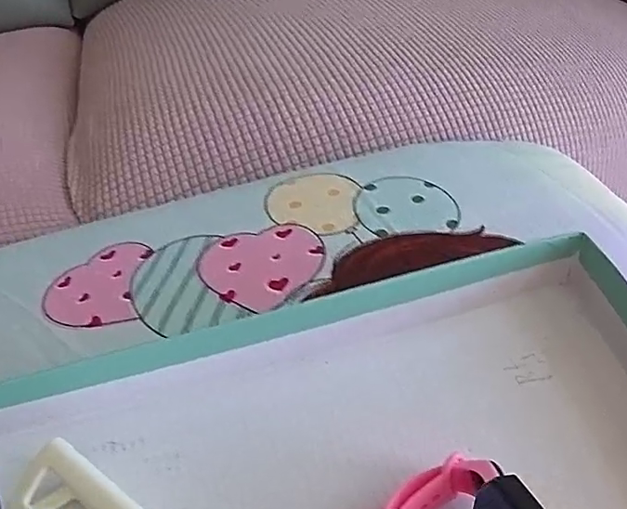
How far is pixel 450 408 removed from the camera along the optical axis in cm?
21.4

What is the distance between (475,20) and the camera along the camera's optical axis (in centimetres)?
54.5

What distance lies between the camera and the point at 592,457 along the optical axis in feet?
0.637

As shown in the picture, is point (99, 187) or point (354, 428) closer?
point (354, 428)

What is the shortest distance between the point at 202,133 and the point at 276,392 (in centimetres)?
25.0

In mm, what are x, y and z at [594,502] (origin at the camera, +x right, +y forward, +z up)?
(109, 181, -88)

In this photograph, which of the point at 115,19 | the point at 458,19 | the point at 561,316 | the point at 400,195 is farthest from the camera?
the point at 115,19

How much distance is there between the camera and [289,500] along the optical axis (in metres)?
0.190

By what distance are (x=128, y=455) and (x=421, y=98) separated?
0.348 meters

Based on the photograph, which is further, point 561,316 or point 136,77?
point 136,77

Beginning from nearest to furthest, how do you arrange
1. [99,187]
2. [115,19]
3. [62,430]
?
1. [62,430]
2. [99,187]
3. [115,19]

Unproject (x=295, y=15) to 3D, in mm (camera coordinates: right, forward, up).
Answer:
(-12, 552, 246)

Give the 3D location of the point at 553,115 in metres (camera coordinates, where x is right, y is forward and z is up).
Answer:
(0.210, 0.458, 0.122)

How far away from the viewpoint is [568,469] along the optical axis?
0.630 feet

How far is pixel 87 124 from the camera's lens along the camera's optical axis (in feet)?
1.545

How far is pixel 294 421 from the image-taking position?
21.2 centimetres

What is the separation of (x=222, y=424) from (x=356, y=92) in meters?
0.305

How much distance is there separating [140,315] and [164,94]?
0.252 m

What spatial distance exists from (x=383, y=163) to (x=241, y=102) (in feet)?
0.452

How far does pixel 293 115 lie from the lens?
421 mm

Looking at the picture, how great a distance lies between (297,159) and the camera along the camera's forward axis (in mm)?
408

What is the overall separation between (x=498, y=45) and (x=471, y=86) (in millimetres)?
86
